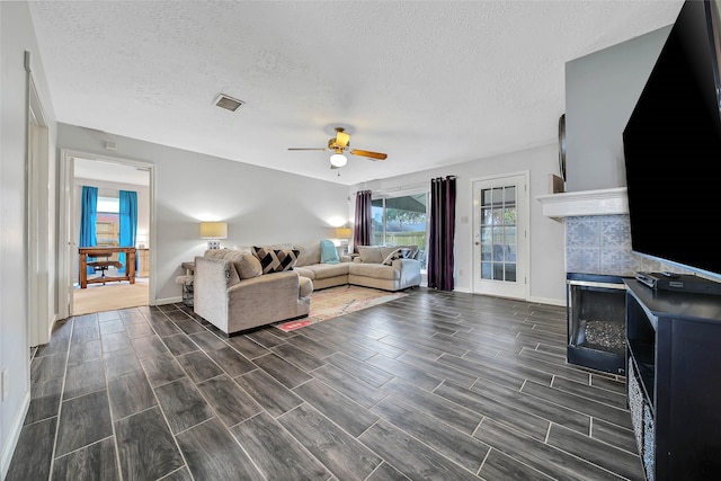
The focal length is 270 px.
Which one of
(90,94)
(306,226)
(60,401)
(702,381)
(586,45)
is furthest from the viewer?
(306,226)

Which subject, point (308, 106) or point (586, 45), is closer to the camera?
point (586, 45)

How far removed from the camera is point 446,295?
464 centimetres

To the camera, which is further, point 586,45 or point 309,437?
point 586,45

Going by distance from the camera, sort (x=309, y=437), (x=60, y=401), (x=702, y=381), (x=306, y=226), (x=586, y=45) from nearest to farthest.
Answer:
1. (x=702, y=381)
2. (x=309, y=437)
3. (x=60, y=401)
4. (x=586, y=45)
5. (x=306, y=226)

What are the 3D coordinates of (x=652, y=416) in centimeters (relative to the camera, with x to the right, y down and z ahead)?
(105, 63, 97)

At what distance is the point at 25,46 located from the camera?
1.58 m

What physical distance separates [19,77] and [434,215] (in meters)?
5.02

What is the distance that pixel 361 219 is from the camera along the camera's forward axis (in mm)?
6641

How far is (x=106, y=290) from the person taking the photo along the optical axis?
5.20 meters

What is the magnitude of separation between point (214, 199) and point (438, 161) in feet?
12.9

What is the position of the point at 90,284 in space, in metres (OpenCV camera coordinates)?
(-5.70, 0.93, 5.75)

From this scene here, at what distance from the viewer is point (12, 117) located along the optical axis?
1.37m

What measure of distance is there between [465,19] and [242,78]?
1.79 m

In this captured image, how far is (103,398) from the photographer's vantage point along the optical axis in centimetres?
169

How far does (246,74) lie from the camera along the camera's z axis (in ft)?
7.54

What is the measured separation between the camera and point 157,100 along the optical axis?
2.72 meters

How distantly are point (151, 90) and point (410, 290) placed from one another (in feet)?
14.9

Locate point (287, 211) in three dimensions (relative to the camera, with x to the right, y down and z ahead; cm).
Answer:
(-152, -61, 571)

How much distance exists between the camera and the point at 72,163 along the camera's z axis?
350 centimetres

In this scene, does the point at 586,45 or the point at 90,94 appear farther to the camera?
the point at 90,94

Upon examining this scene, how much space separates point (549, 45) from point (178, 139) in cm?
427

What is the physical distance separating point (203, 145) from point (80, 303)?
2.98 meters
